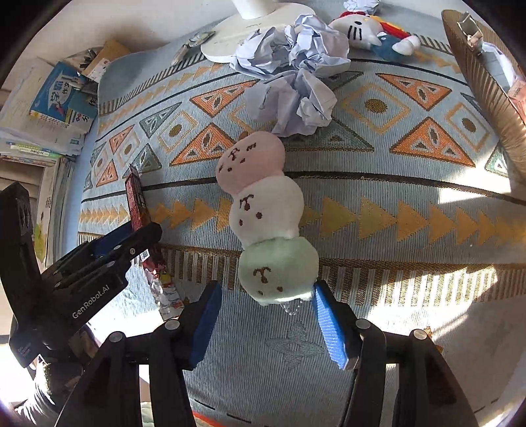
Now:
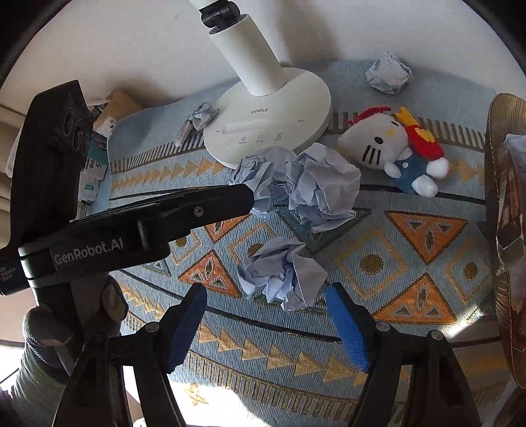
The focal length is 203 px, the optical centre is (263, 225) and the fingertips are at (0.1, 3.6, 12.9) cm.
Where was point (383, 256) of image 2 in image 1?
[384, 100]
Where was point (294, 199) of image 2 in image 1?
[294, 52]
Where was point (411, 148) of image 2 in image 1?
[385, 31]
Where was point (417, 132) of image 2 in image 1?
[388, 24]
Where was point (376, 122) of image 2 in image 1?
[354, 17]
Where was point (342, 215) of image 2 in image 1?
[339, 60]
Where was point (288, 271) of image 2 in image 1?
[299, 87]
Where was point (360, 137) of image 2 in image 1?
[342, 23]
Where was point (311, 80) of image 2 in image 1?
[298, 7]
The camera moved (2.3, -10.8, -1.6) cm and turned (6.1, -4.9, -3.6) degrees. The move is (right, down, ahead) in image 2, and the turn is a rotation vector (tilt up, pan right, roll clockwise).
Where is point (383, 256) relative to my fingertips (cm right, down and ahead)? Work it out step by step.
Same point in image 1: (384, 100)
Lens distortion: too large to triangulate
Depth by eye ≈ 13.8 cm
Right of the camera ≈ 9.5 cm
Down from the camera ≈ 2.4 cm
Offset = (right, down, depth) − fingertips = (9.5, 2.4, 13.8) − (0.1, 3.6, 12.9) = (9.4, -1.2, 0.9) cm
Would the fingertips close on that exact spot? no
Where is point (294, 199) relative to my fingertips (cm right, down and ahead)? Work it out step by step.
Same point in image 1: (294, 52)
Lens distortion: too large to triangulate
Depth by eye ≈ 15.5 cm
Right of the camera = (x − centre x) × depth ÷ focal length = (294 − 263) × 15.5 ÷ 203 = 2.4 cm
Down from the camera = (y − centre y) × depth ÷ focal length = (199 − 225) × 15.5 ÷ 203 = -2.0 cm
Offset = (right, down, depth) − fingertips = (2.4, -2.0, 15.5) − (0.1, 3.6, 12.9) = (2.3, -5.6, 2.6) cm
Would the fingertips close on that exact spot? no
